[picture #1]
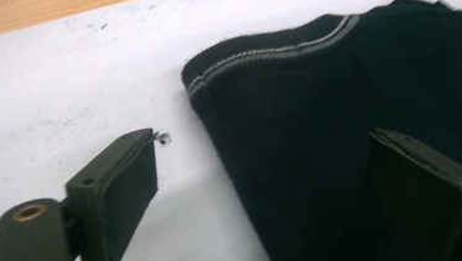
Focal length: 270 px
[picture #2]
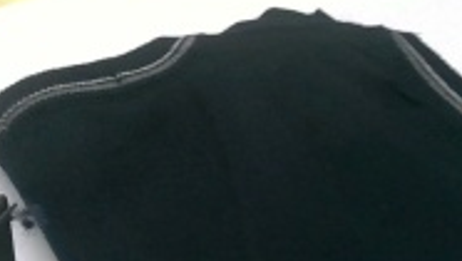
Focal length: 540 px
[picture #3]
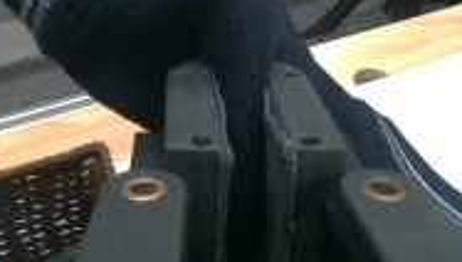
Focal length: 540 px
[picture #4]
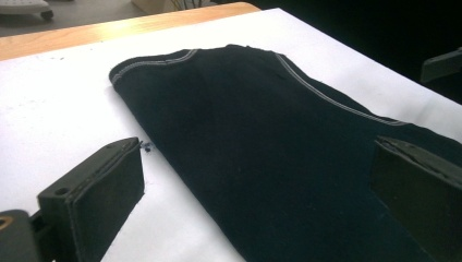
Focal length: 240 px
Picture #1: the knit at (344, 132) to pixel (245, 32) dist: 104 mm
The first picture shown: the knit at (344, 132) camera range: 129 mm
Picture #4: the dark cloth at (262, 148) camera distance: 230 mm
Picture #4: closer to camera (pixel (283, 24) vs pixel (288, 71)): pixel (288, 71)
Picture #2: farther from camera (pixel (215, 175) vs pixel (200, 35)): pixel (200, 35)
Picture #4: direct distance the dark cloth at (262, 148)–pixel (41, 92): 235 mm
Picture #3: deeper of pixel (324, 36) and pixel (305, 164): pixel (324, 36)
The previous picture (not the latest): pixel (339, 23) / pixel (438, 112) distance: 1164 mm
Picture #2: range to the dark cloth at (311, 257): 207 mm
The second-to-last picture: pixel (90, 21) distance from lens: 93 mm
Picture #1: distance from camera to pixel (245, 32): 190 mm
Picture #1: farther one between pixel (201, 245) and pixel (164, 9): pixel (164, 9)
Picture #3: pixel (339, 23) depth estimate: 1694 mm
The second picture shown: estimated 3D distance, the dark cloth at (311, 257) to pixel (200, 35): 130 mm
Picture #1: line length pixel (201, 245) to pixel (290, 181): 47 mm
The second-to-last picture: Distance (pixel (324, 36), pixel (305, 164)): 1671 mm
